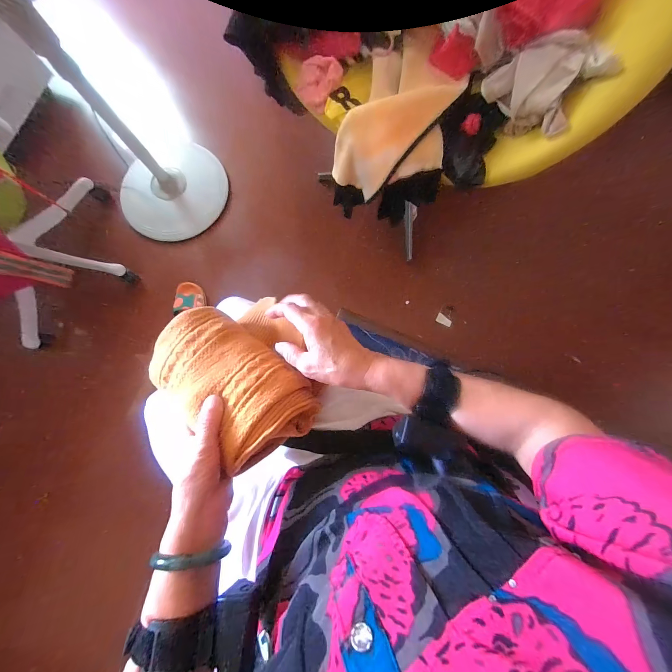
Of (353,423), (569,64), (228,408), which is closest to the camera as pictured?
(228,408)

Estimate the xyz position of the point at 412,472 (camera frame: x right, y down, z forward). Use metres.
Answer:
(0.084, 0.150, 0.320)

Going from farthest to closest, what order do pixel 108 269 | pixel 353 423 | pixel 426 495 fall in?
pixel 108 269, pixel 353 423, pixel 426 495

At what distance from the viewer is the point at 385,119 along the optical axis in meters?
0.504

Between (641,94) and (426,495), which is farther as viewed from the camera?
(641,94)

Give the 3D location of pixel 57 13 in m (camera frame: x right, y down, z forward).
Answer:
(-1.278, -1.478, 1.341)

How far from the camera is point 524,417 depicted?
0.285m

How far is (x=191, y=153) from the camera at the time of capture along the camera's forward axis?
1049 mm

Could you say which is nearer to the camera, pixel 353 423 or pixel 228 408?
pixel 228 408

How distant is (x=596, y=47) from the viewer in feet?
1.451

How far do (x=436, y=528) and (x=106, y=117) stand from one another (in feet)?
3.778

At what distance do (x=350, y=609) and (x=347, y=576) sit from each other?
30mm

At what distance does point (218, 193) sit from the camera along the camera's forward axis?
1039mm

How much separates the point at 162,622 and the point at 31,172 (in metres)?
1.685

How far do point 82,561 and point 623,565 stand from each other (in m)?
1.662

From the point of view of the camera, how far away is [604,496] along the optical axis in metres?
0.182

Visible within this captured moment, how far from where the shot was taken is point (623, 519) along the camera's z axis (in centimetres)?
16.4

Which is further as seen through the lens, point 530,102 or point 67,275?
point 67,275

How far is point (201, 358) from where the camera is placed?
0.332m

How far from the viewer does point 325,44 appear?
1.812 feet

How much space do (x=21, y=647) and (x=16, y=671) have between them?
2.62 inches

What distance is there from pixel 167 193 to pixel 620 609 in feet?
4.246

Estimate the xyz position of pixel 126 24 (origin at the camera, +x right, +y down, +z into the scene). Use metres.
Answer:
(-1.119, -1.667, 1.562)
